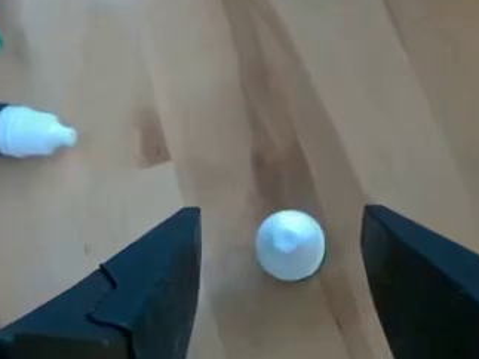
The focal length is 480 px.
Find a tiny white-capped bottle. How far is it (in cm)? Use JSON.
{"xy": [6, 129], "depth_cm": 16.1}
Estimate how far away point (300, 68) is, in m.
0.17
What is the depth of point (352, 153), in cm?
15.8
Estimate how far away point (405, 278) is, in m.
0.09
